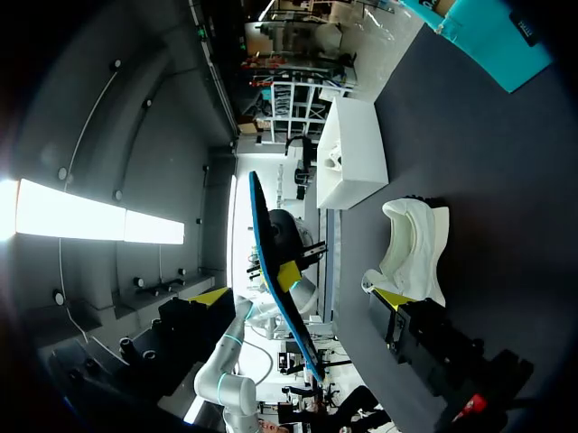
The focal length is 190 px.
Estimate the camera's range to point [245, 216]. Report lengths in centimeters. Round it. It's about 482 cm away.
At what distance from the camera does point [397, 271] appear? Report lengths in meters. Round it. That's 0.26 m.
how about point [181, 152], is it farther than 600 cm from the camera Nope
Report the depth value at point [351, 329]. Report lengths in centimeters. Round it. Approximately 70 cm.
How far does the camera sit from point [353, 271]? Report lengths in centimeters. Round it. 74 cm from the camera.
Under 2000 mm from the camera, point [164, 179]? Nope
